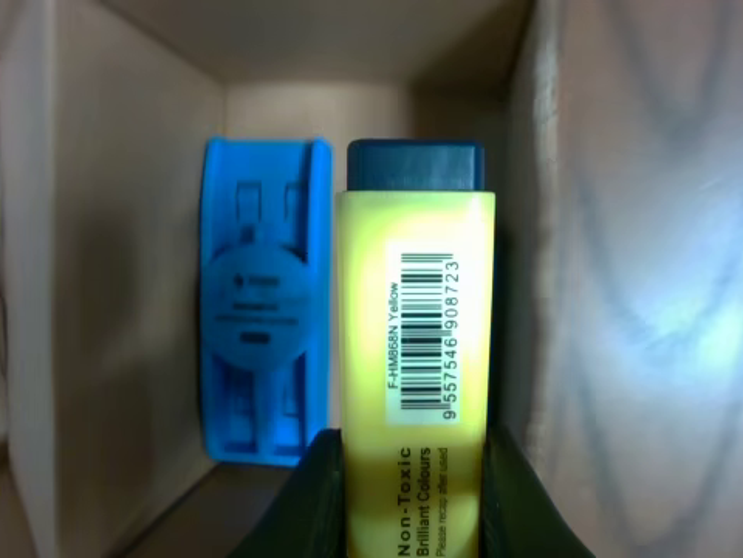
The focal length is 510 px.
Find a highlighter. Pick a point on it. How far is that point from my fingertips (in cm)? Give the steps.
Where the fingertips would meet: pixel (396, 458), depth ≈ 9.5 cm
Highlighter: pixel (414, 203), depth ≈ 7.7 cm
Forward = object depth − fingertip depth = 7.7 − 9.5 = -1.8 cm
Right of the fingertips ≈ 0.3 cm
Down from the fingertips ≈ -4.5 cm
Straight-line distance = √(forward² + right² + down²) = √((-1.8)² + 0.3² + (-4.5)²) = 4.9 cm
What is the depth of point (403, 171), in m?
0.079
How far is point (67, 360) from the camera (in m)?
0.148
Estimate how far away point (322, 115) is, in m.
0.227
